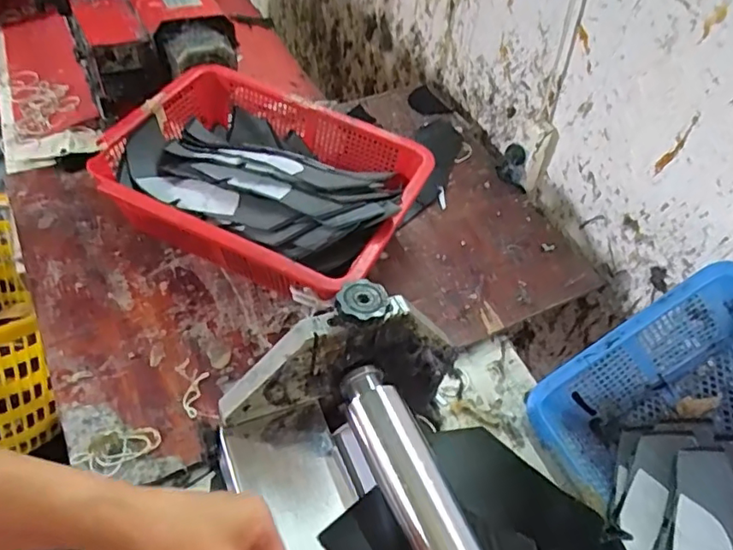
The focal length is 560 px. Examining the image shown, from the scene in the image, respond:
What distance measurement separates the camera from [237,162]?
0.720m

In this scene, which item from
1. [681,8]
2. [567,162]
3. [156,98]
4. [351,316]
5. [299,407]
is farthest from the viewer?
[567,162]

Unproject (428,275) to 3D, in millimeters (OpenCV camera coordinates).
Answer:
(91, 0, 811)

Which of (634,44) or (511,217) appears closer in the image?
(634,44)

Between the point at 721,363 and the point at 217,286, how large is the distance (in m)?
0.647

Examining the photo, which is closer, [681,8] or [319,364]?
[319,364]

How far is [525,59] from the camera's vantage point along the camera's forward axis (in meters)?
0.890

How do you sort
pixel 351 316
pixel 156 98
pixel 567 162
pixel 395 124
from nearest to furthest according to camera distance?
pixel 351 316, pixel 156 98, pixel 567 162, pixel 395 124

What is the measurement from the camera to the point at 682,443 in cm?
62.6

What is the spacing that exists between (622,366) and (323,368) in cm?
41.3

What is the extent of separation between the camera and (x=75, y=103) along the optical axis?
38.13 inches

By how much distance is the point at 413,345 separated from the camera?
0.501 m

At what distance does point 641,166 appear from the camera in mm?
748

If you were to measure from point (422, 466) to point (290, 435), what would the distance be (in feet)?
0.461

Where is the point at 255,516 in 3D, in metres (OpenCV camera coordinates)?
(-0.069, 0.149, 0.347)

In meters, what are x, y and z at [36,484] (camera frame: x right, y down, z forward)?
(-0.176, 0.111, 0.301)

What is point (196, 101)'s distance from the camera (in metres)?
0.814

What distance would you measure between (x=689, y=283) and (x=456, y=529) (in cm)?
41.4

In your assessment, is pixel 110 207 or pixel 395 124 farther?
pixel 395 124

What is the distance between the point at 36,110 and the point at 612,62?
90.8 centimetres

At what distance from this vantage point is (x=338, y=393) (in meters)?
0.507

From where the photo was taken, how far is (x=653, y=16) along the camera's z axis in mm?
671

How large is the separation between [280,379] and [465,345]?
1.198 ft
